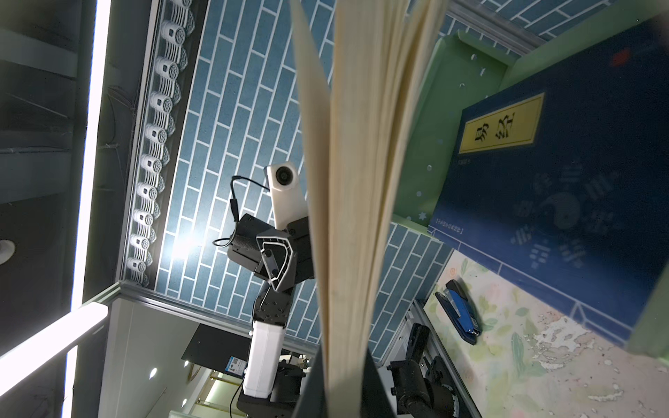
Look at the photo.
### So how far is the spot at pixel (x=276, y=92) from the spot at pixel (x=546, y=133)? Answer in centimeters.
61.1 cm

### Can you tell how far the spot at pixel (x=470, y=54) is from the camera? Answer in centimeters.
25.6 cm

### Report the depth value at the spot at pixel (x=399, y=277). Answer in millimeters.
771 mm

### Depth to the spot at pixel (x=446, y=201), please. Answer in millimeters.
249 mm

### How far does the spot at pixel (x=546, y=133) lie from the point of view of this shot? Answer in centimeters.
14.9 cm

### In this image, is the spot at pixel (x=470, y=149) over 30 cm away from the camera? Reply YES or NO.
NO

